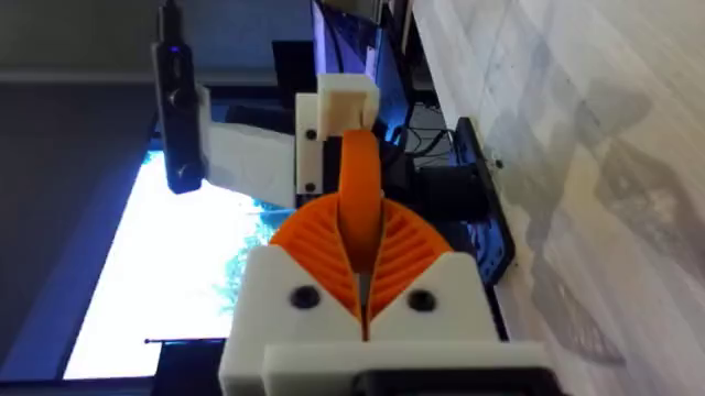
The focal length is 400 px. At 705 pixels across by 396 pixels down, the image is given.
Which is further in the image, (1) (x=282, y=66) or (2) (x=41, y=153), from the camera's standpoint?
(2) (x=41, y=153)

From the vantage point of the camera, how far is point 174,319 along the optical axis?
2.62 metres

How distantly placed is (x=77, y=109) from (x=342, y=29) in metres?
3.72

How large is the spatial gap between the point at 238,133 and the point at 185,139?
4.6 centimetres

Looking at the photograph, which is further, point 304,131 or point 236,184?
point 236,184

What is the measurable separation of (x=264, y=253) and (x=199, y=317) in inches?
110.79

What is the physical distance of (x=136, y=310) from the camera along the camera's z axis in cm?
262.5

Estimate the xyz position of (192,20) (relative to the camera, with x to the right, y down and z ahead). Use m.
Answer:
(-1.490, -1.555, 3.627)

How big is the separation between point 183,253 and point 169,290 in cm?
29.5

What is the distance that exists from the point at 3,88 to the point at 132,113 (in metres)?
1.26

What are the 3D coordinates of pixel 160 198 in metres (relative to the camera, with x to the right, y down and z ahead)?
(-1.573, 0.050, 3.211)

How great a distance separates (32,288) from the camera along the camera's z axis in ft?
8.52

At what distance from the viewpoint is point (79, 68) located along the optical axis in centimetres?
391.1

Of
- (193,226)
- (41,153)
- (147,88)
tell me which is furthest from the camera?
(147,88)

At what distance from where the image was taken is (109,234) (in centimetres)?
292.8

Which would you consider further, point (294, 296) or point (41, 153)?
point (41, 153)

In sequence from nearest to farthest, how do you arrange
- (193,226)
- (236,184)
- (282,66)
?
(236,184) < (282,66) < (193,226)

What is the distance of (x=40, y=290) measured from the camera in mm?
2597

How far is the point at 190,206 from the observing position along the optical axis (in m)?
3.19

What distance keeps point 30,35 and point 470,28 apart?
180.73 inches

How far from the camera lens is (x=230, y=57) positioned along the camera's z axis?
3927 mm

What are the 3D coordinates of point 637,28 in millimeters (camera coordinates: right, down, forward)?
(157, -92, 225)

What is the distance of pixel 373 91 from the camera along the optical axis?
0.23 metres
